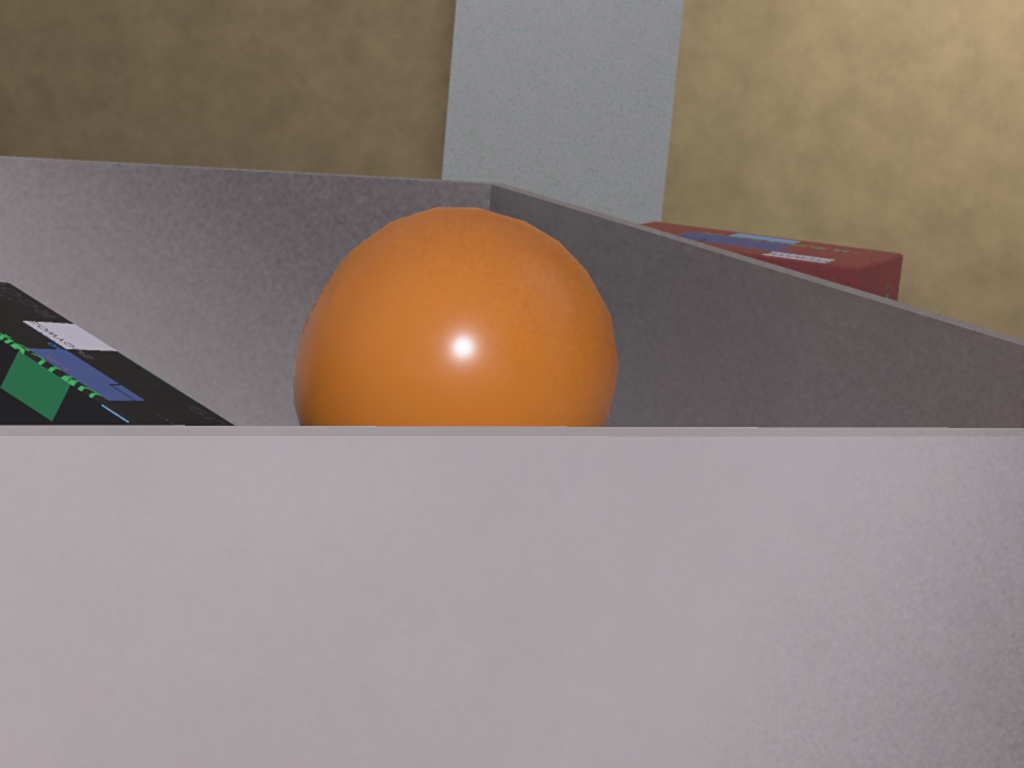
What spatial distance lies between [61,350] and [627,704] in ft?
0.72

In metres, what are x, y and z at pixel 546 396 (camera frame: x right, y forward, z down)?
(0.008, 0.441, 0.003)

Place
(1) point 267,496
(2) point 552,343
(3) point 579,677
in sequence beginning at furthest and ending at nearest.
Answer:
(2) point 552,343
(3) point 579,677
(1) point 267,496

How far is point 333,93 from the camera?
3.50 meters

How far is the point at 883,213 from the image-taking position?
3.34m

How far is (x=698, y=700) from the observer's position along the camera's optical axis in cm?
29.6

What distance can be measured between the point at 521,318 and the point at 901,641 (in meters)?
0.15

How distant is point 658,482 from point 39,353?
0.21 meters

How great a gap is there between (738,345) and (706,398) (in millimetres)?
22

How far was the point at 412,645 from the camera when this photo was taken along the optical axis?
0.28 metres

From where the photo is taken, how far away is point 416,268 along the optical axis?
444 mm

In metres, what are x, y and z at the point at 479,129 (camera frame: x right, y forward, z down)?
(-0.038, 2.352, -0.300)

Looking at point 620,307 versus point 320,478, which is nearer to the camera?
point 320,478

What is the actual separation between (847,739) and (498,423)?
0.15m

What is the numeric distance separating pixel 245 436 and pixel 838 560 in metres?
0.10

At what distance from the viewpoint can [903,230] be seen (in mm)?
3340

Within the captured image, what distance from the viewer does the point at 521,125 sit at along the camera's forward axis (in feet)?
7.72

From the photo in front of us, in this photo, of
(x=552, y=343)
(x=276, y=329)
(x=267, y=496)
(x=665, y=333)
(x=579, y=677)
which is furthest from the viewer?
(x=276, y=329)

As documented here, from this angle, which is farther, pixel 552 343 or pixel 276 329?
pixel 276 329

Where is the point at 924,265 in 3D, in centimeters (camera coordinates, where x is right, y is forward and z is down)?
(69.1, 334.3, -19.8)

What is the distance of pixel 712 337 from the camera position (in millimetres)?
527

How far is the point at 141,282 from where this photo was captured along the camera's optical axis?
2.073 ft
